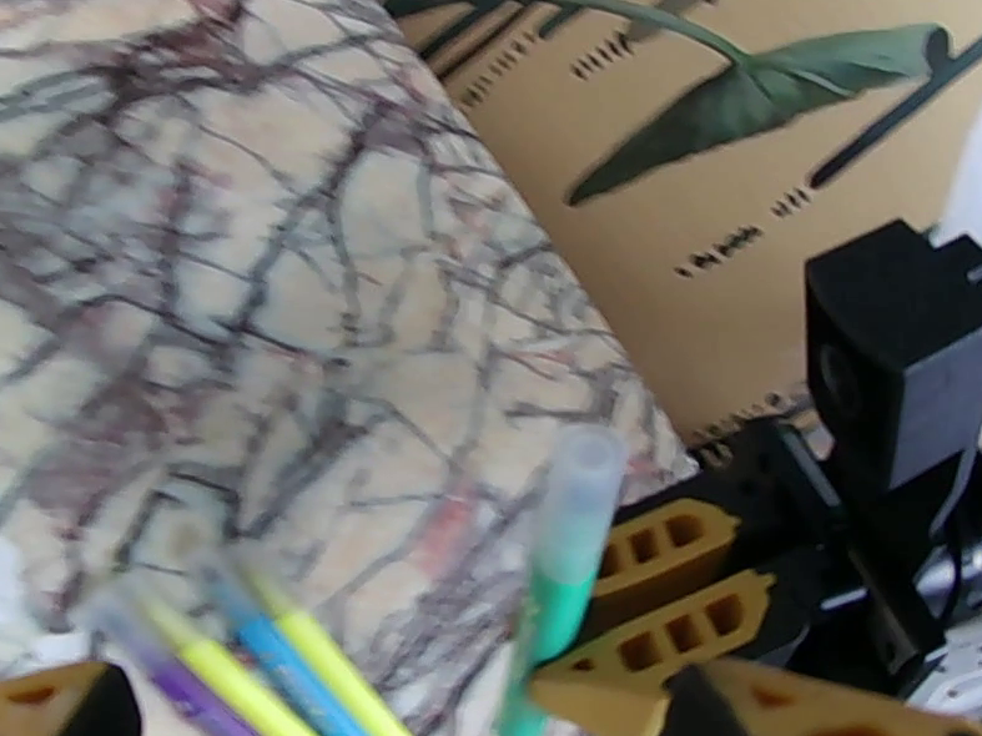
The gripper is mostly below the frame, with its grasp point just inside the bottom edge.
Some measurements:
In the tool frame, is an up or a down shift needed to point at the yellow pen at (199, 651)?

down

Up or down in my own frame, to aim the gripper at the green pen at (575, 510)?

down

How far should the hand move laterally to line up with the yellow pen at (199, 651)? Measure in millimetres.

left: 64

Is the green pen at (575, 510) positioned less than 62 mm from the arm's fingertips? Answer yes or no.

no

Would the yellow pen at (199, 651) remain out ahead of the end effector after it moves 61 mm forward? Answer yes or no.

yes

